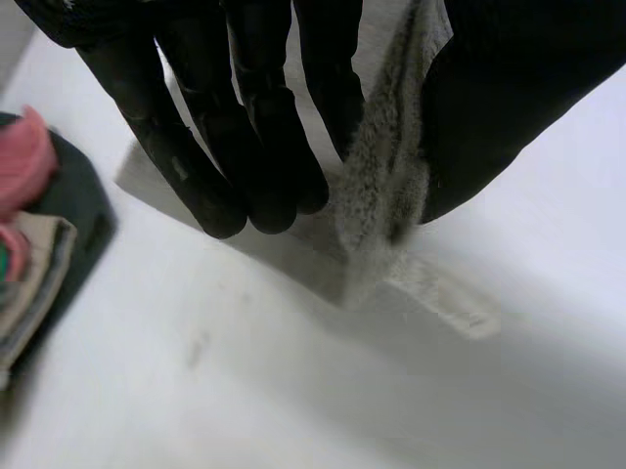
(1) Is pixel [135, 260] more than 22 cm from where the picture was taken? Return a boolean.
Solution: True
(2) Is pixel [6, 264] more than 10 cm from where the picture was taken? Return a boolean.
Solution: True
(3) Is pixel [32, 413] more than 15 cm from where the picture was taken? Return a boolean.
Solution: True
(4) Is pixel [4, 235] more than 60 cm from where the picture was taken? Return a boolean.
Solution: False
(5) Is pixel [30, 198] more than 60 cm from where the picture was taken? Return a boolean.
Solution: False
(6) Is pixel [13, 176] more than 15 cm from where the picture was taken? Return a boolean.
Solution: True
